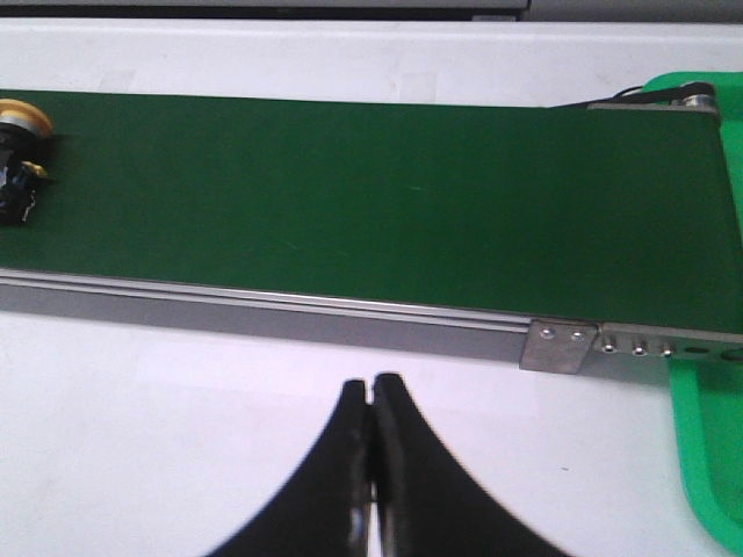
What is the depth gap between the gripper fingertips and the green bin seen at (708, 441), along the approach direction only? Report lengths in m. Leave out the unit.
0.175
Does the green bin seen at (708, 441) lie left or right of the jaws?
right
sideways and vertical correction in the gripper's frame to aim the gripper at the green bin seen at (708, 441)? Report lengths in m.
right by 0.189, then down by 0.137
